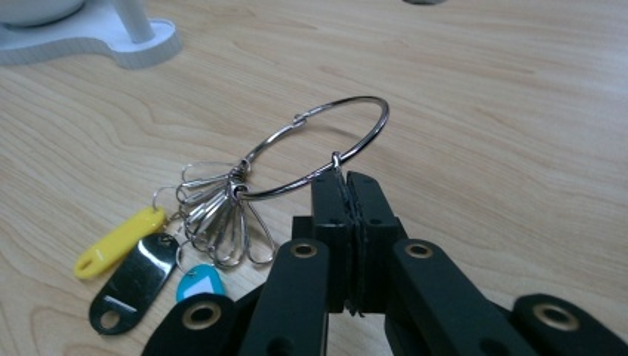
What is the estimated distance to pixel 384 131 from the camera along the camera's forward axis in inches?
7.92

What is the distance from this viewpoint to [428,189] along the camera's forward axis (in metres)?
0.171

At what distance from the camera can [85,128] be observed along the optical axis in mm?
226

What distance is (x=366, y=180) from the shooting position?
111 millimetres

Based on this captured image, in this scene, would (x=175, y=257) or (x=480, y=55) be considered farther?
(x=480, y=55)

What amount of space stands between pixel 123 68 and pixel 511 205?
305 millimetres

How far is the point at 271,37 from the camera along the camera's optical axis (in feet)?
0.945

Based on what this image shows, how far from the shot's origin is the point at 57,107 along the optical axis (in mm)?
244

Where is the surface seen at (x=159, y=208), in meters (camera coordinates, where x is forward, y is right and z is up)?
(0.172, -0.083, -0.016)

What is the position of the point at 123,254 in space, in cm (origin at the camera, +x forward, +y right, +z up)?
(15.4, -9.2, -3.7)

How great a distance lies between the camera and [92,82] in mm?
264

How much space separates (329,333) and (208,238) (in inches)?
2.92

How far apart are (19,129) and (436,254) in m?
0.291

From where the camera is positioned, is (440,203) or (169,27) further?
(169,27)

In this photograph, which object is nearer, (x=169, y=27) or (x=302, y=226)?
(x=302, y=226)

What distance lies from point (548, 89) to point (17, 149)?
36.0cm

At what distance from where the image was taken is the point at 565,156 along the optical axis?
0.584 ft
